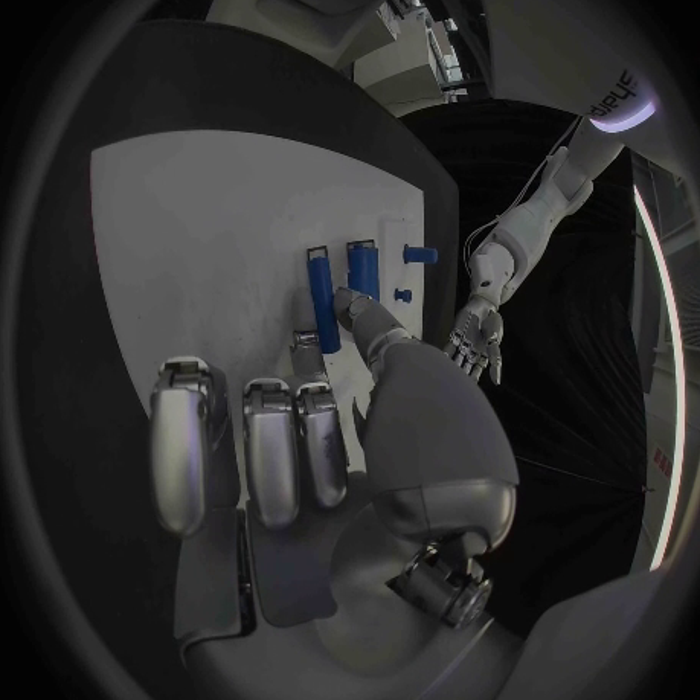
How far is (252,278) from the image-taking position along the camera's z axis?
11.1 centimetres

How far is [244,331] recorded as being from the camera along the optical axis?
11.2cm

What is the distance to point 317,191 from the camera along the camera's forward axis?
0.138 metres

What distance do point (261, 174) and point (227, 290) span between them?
0.061 meters

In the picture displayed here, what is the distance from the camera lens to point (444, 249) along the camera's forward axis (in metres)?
0.454

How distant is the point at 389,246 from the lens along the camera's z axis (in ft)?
0.734

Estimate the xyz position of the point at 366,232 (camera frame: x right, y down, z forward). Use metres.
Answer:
(0.017, -0.094, 0.192)

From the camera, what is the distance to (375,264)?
15.9 centimetres

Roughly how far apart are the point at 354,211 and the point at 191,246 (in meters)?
0.139

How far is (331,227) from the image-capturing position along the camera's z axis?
6.09 inches

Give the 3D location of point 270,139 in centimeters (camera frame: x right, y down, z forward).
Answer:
(-5.1, -10.8, 10.0)

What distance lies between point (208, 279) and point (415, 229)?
0.290m

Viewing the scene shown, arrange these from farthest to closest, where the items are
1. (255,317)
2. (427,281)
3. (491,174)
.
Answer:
(491,174) → (427,281) → (255,317)

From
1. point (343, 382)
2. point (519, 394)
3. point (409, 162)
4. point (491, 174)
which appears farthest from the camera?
point (491, 174)

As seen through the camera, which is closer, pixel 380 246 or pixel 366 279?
pixel 366 279

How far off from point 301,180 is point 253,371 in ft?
0.360

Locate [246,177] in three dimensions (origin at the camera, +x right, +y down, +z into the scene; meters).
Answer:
(-0.060, -0.080, 0.095)

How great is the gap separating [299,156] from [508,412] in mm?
964

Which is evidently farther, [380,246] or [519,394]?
[519,394]

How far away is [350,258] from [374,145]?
0.131m

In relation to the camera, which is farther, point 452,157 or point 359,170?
point 452,157

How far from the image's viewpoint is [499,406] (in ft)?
2.371

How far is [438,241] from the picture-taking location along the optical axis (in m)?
0.406
